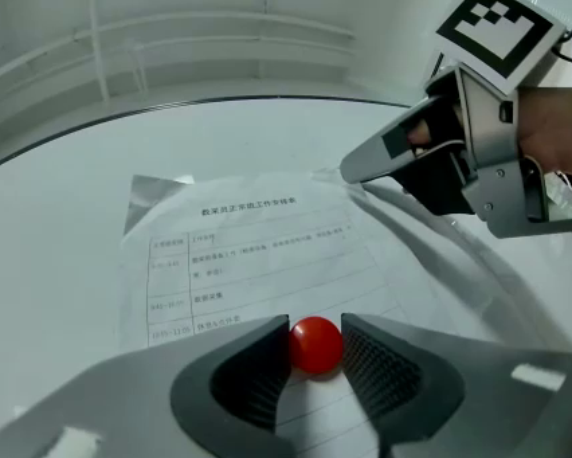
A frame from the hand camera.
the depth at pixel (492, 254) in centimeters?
15.5 cm
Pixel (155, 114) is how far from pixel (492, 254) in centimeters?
51.0 cm
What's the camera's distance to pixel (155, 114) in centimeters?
28.3 cm
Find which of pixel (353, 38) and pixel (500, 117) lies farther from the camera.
Pixel (353, 38)
